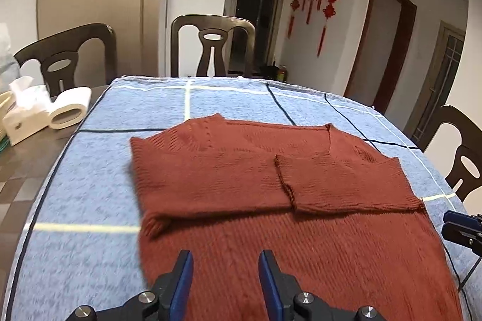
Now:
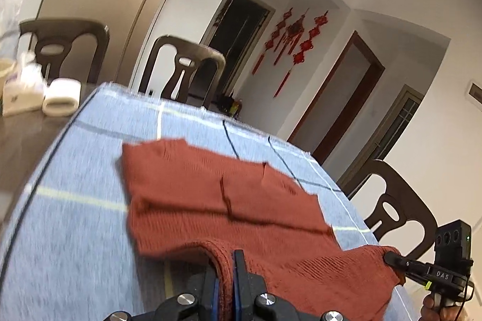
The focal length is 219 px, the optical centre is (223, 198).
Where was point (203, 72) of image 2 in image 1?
[238, 46]
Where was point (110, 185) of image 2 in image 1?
[120, 200]
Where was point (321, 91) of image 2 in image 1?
[362, 41]
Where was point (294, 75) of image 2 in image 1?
[330, 30]
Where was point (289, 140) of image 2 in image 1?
[345, 95]
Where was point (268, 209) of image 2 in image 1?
[345, 191]
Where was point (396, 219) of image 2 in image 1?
[477, 176]
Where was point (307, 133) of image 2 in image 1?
[361, 86]
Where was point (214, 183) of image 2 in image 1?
[266, 168]
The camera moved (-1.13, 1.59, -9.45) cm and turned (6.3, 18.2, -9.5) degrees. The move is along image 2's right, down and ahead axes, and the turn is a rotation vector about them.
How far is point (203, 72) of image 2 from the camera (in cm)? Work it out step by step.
Match in image 1: (238, 46)
Lens distortion: too large to triangulate
Depth by eye ≈ 376.0 cm
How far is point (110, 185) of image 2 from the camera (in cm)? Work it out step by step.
Match in image 1: (120, 200)
Lens distortion: too large to triangulate
Depth by eye ≈ 24.1 cm
